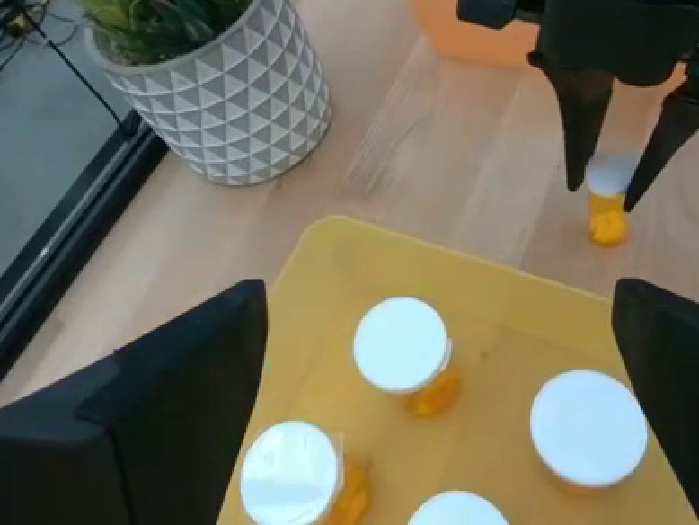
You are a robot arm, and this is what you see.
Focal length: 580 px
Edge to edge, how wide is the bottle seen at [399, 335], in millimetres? The real width of the bottle seen at [399, 335] is roughly 40 millimetres.
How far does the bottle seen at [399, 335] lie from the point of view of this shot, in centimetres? The z-distance from the camera to the bottle seen at [399, 335] is 27.0 centimetres.
